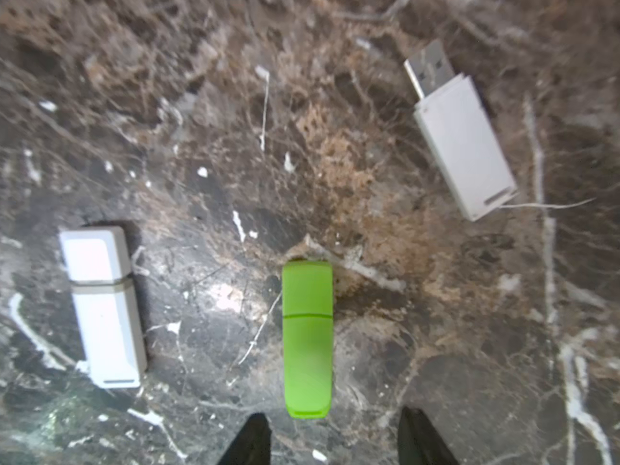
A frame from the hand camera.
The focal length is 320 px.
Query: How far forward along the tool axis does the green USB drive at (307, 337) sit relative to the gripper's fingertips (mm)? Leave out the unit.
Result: 29
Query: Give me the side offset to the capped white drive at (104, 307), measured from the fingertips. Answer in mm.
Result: left: 82
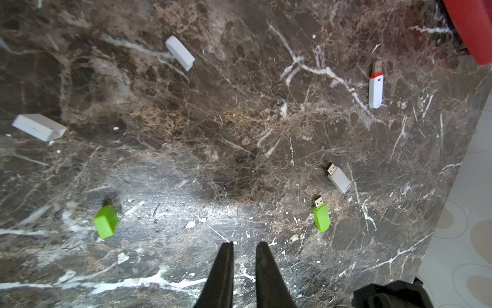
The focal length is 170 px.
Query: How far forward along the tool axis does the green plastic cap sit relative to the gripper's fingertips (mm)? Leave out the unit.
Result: 31
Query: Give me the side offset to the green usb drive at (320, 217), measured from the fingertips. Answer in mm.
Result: right: 107
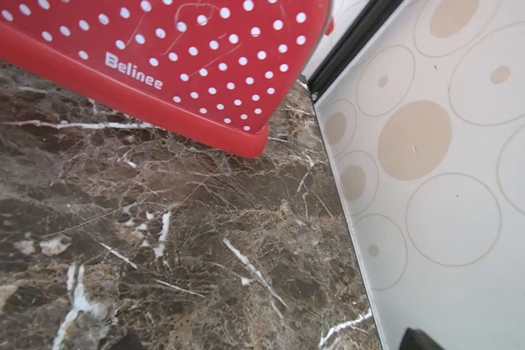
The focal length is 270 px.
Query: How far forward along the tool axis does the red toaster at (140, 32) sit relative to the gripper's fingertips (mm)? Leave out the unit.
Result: 158
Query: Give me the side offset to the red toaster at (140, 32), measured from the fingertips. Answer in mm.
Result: left: 98
